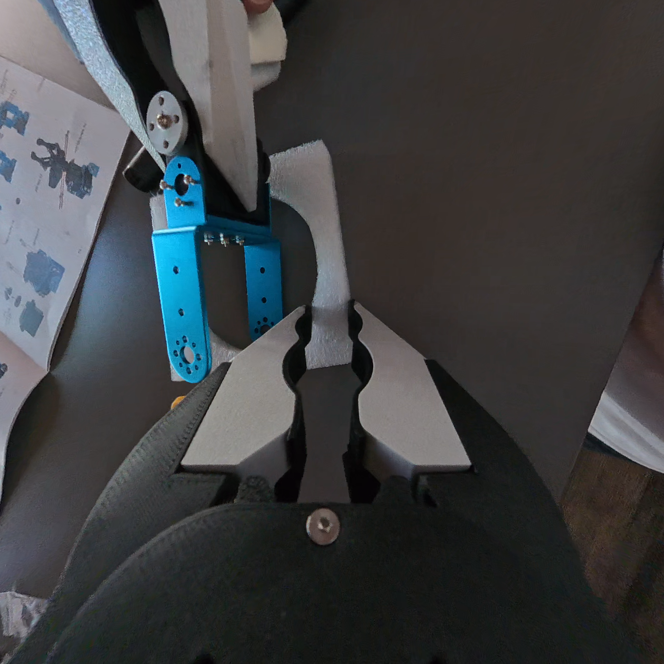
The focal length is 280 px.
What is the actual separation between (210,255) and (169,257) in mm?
72

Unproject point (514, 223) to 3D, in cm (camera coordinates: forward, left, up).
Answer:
(13.1, -8.6, 5.1)

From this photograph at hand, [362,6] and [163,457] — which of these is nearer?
[163,457]

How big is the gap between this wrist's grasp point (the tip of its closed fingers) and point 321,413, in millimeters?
63

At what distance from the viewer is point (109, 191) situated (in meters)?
0.20

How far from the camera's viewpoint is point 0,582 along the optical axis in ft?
0.86

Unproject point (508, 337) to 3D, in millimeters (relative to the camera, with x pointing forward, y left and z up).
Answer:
(133, -85, -3)

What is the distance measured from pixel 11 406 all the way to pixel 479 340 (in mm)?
354

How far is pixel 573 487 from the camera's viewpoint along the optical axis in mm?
1009

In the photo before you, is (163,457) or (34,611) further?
(34,611)

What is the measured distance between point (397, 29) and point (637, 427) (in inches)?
10.44

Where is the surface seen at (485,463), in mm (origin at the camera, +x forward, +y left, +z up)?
(64, -35, -30)

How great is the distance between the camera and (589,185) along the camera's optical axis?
0.12m

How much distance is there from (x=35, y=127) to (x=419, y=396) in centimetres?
35.4

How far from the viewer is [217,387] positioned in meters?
0.09

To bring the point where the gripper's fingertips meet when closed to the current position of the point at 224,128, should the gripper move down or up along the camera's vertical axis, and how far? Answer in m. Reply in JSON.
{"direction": "up", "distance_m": 0.060}

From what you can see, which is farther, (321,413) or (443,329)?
(321,413)

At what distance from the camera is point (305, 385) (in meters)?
0.17

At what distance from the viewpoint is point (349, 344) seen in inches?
5.90

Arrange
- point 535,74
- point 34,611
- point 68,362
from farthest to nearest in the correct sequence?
1. point 34,611
2. point 68,362
3. point 535,74

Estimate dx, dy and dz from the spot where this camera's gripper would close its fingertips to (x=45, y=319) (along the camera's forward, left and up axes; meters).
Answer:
(0.074, 0.232, -0.004)

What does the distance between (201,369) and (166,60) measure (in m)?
0.13

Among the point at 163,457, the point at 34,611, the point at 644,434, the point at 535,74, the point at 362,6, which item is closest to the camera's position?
the point at 163,457

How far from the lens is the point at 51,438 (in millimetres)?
233

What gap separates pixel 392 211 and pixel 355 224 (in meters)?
0.02

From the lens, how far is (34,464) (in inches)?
9.50

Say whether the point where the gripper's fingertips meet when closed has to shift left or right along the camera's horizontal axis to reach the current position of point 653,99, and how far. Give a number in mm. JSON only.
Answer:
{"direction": "right", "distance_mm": 133}
